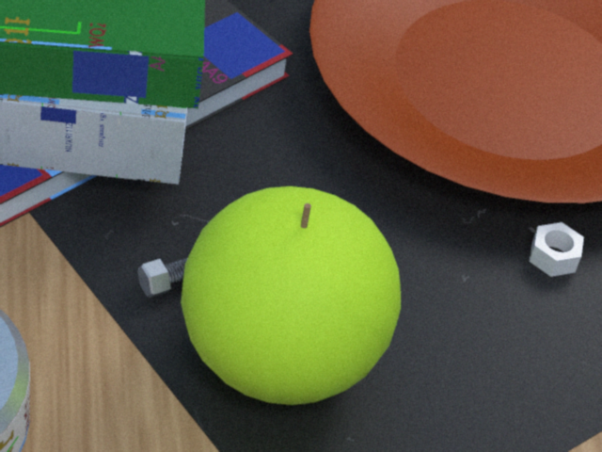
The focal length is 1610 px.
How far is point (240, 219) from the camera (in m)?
0.565
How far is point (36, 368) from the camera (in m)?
0.596
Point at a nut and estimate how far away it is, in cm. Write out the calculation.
Position in the image: (558, 240)
Opposite edges: (532, 245), (581, 253)
Size in pixels = √((581 − 532)² + (253 − 245)²) = 50 px
Real size ≈ 2.0 cm
Distance = focal length × real size / size in pixels = 1610 × 2.0 / 50 = 64.4 cm
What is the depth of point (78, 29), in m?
0.613
